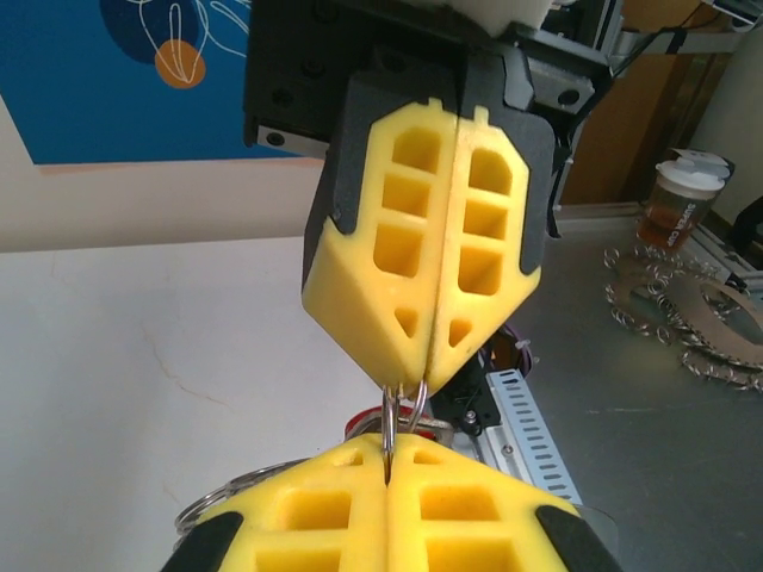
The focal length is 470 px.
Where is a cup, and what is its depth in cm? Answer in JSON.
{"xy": [684, 193], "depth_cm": 70.4}
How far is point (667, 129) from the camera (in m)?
1.000
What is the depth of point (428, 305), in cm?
9.6
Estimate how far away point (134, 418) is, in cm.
49.9
